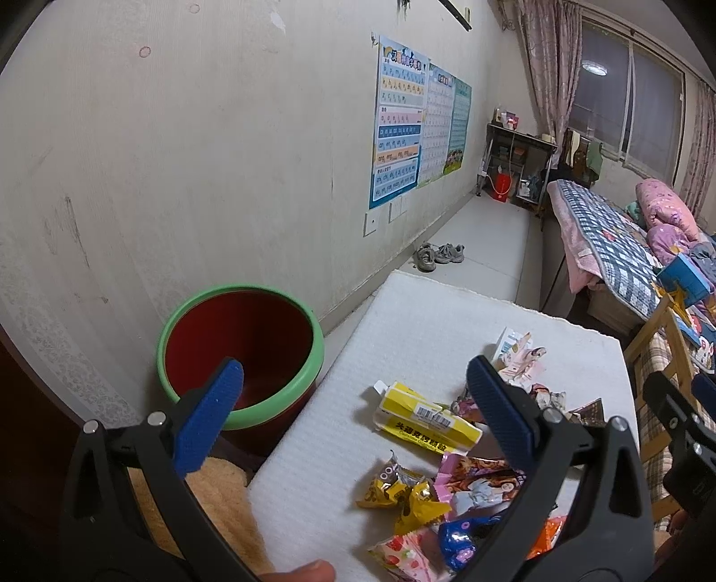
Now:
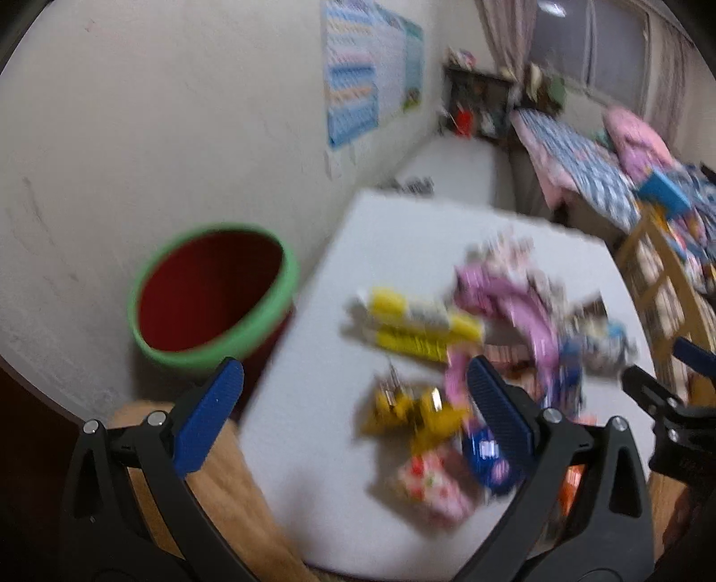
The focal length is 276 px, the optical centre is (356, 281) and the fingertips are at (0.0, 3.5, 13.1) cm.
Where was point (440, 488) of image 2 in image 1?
[413, 560]
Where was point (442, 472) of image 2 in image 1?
[417, 548]
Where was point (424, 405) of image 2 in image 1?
[413, 492]
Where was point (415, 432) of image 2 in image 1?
[402, 513]
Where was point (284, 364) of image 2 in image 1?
[298, 435]
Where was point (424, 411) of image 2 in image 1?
[412, 497]
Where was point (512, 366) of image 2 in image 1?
[498, 471]
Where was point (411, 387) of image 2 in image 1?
[406, 473]
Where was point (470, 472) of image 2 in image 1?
[441, 550]
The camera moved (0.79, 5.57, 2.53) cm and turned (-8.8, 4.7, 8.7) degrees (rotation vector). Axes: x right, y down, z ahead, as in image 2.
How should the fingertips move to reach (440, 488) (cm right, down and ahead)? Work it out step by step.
Same point in image 1: (413, 560)
Lens distortion: too large to triangulate
Depth ≈ 15.0 cm
Right of the camera ≈ 6.1 cm
Down from the camera ≈ 15.0 cm
Offset = (right, down, depth) − fingertips = (6.1, 15.0, 15.0) − (0.0, 3.5, 13.1) = (6.1, 11.5, 1.9) cm
Between the fingers? no
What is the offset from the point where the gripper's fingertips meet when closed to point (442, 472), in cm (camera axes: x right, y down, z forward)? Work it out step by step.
Same point in image 1: (417, 548)
Lens distortion: too large to triangulate
Depth ≈ 16.6 cm
Right of the camera ≈ 6.6 cm
Down from the camera ≈ 14.6 cm
Offset = (right, down, depth) − fingertips = (6.6, 14.6, 16.6) − (0.0, 3.5, 13.1) = (6.6, 11.1, 3.5) cm
Between the fingers? no
